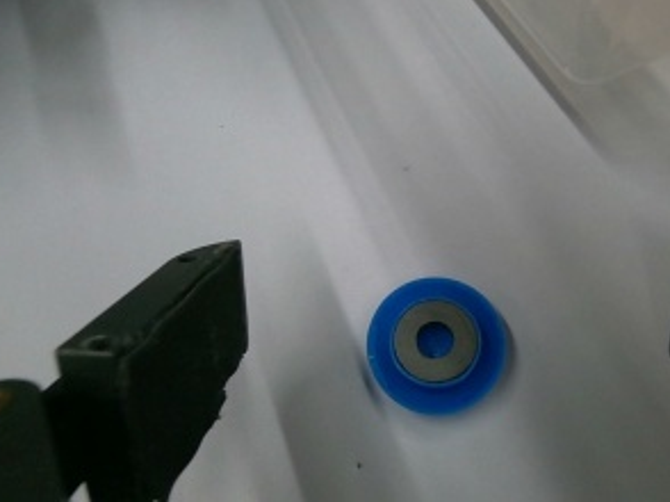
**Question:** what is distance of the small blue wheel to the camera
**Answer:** The small blue wheel sits about 10.5 centimeters away.

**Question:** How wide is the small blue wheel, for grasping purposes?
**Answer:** About 2.8 centimeters across.

